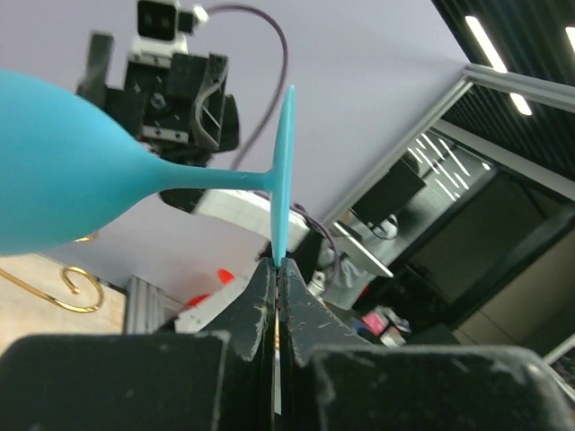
Looking at the point at [430, 153] and the point at [101, 46], the camera sits closer to the point at [101, 46].
The point at [495, 265] has a depth from the camera of 170 inches.
From the look of it, the point at [200, 308] is 27 inches from the camera.
From the look of it, the point at [343, 29] is 32 inches from the camera.
The estimated depth of the point at [499, 262] from the camera is 171 inches.
